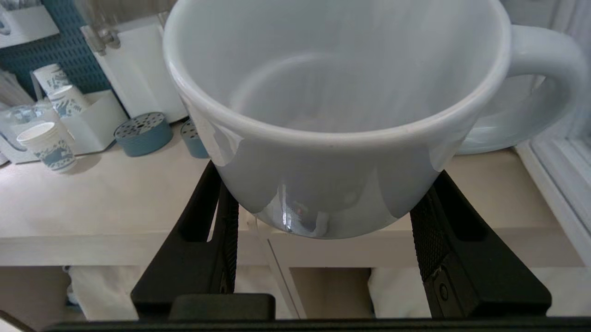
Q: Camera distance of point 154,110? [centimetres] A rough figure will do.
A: 74 cm
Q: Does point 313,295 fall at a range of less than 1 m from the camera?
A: Yes
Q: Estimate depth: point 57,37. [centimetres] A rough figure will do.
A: 73 cm
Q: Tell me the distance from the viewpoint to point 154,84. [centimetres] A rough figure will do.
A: 70 cm
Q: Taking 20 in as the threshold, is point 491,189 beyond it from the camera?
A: No
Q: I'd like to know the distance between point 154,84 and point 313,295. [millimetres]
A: 606 mm
